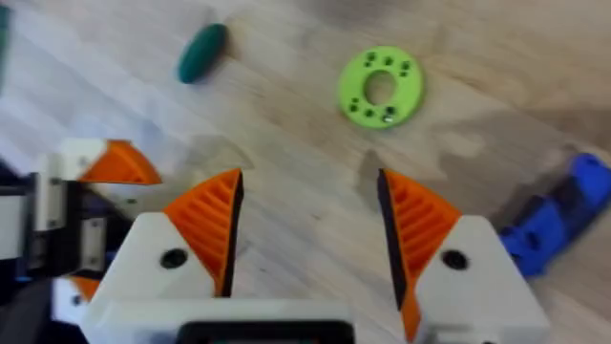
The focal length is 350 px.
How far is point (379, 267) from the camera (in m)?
0.413
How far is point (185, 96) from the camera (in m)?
0.488
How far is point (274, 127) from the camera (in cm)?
44.3
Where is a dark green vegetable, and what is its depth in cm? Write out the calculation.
Location: (204, 48)
Edges: (180, 80), (223, 26)
Apparent span = sqrt((223 - 180)**2 + (80 - 26)**2) = 69 px
Actual span ~ 9.1 cm
Depth = focal length * actual span / apparent span = 350 * 9.1 / 69 = 46.2 cm
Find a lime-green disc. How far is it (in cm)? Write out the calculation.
Location: (383, 58)
Edges: (339, 87), (423, 87)
Apparent span = 423 - 339 = 84 px
Actual span ~ 8.9 cm
Depth = focal length * actual span / apparent span = 350 * 8.9 / 84 = 37.1 cm
